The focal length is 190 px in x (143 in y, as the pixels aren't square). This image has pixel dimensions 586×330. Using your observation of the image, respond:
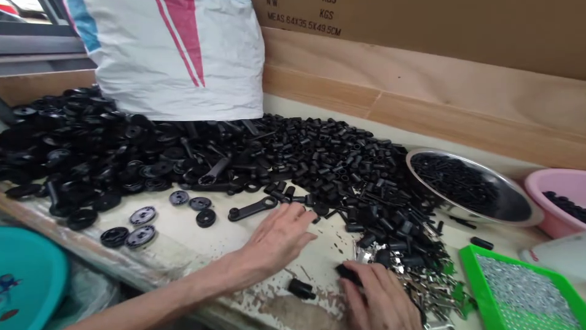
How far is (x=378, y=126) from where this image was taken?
574mm

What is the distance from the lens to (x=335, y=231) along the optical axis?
38.1cm

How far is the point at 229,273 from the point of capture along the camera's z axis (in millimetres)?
235

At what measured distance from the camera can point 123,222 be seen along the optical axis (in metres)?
0.336

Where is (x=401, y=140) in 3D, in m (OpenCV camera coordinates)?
(0.335, -0.102, 0.576)

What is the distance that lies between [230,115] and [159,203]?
26.8cm

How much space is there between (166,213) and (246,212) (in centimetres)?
13.7

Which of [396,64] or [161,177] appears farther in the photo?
[396,64]

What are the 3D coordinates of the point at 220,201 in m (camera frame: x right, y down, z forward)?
(-0.143, 0.092, 0.398)

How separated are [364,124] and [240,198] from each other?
45.5 cm

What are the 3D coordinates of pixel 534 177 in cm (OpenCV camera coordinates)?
(60.1, 4.0, 46.9)

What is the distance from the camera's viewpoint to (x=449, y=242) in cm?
39.7

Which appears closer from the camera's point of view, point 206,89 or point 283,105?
point 206,89

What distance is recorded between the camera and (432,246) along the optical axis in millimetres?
362

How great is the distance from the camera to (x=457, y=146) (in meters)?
0.536

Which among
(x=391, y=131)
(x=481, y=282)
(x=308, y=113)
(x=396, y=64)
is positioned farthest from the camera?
(x=308, y=113)

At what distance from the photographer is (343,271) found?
1.059ft

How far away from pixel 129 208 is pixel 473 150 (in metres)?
0.831

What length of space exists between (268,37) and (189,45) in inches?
10.96

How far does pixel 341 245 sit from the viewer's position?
359mm

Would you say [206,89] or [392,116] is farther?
[392,116]

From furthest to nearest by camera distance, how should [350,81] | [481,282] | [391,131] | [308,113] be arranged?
[308,113], [391,131], [350,81], [481,282]

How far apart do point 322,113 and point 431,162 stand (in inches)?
14.72
